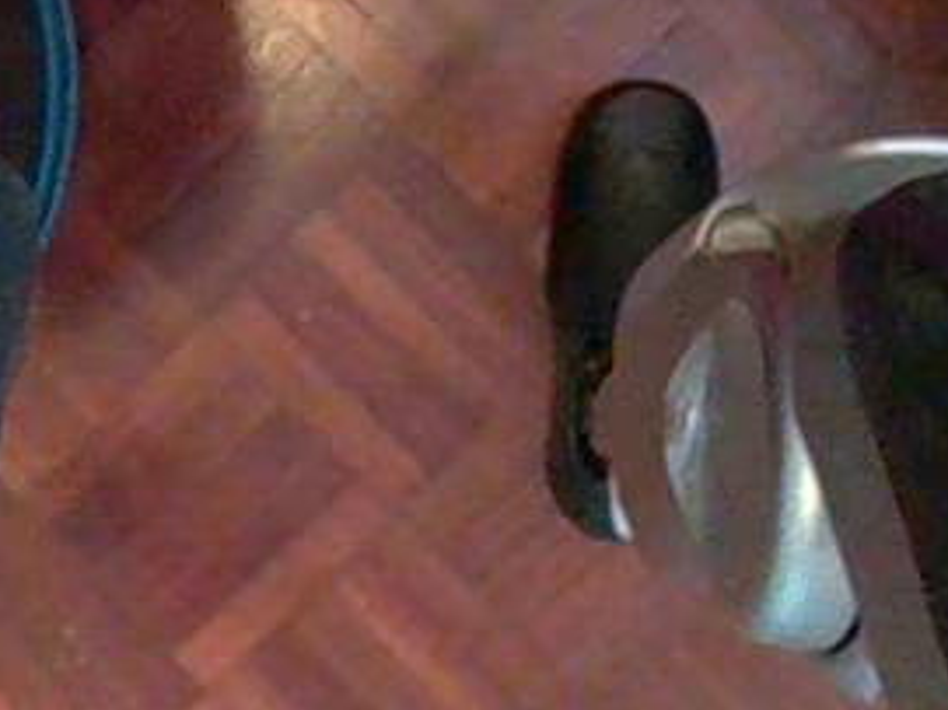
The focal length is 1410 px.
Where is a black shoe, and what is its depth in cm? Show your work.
Position in the image: (638, 169)
Endpoints: (549, 482), (663, 85)
Span in the image = √((663 - 549)² + (482 - 85)²) = 413 px
Real span ≈ 18.5 cm
Depth = focal length · real span / span in the image = 1410 · 18.5 / 413 = 63.2 cm
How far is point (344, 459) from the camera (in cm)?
64.6
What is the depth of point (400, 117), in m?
0.635
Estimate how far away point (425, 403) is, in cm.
64.1
